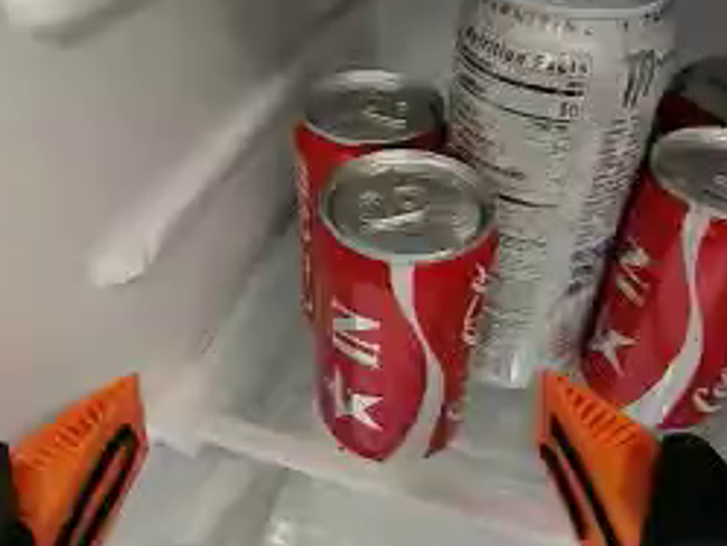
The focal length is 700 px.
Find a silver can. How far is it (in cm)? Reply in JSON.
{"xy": [562, 39], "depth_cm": 19.5}
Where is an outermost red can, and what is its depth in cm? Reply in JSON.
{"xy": [407, 220], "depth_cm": 20.5}
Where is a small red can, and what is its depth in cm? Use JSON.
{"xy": [725, 214], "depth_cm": 20.9}
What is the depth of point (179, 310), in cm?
27.1
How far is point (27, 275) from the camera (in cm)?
19.1
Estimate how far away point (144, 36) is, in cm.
21.5
